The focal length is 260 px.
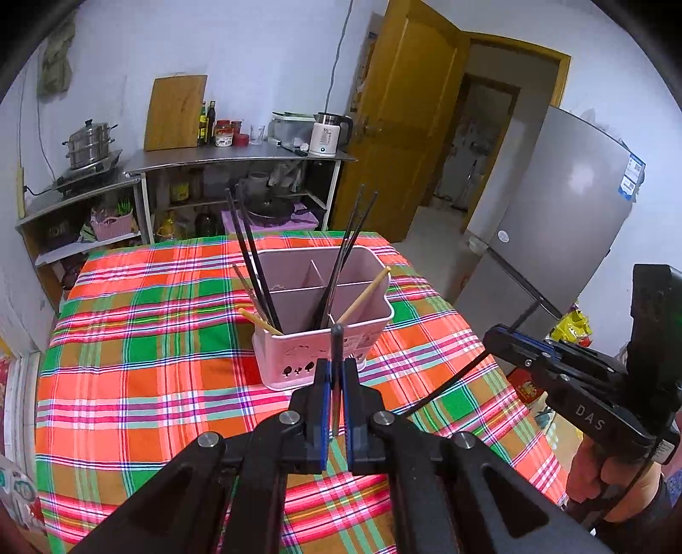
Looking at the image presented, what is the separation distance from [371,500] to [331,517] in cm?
4.9

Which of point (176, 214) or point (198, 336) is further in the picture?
point (176, 214)

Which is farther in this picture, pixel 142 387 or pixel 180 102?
pixel 180 102

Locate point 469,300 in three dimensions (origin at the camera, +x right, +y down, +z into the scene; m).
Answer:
(0.674, 0.013, 1.233)

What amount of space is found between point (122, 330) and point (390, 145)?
68.48 inches

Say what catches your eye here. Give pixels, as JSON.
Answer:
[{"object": "dark chopstick", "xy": [336, 340]}]

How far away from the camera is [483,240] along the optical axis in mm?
2673

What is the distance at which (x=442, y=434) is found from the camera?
11.89 inches

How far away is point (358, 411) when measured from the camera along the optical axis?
0.084 metres

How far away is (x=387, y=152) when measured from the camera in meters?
1.524

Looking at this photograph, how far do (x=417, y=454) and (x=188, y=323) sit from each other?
368 mm

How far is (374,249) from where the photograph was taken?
628 millimetres

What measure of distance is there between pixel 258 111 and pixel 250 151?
0.398 metres

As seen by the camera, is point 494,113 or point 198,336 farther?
point 494,113

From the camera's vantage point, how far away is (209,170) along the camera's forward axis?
1.247 meters

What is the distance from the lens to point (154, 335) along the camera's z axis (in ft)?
1.007

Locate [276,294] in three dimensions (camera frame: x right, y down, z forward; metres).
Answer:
(-0.063, -0.004, 0.264)

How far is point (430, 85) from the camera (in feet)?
4.133
